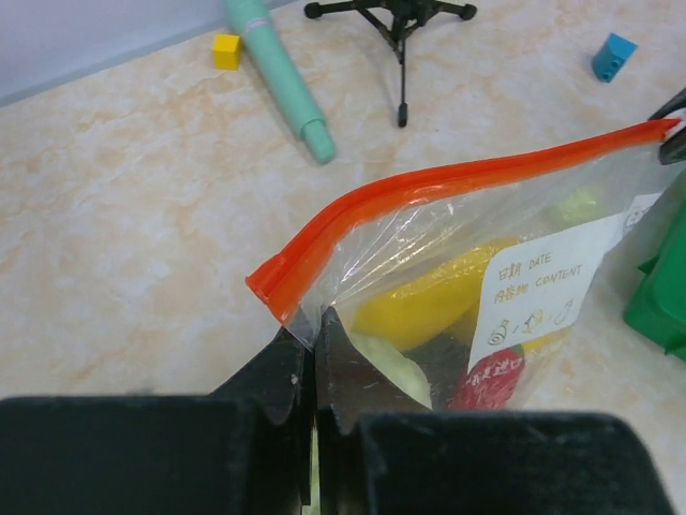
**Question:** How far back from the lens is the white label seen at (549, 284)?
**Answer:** approximately 20.4 cm

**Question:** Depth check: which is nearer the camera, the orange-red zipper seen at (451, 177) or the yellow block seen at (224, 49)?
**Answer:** the orange-red zipper

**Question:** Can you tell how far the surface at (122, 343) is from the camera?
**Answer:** approximately 36.5 cm

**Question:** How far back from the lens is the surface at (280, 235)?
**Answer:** approximately 41.7 cm

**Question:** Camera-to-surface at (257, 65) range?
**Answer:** approximately 47.8 cm

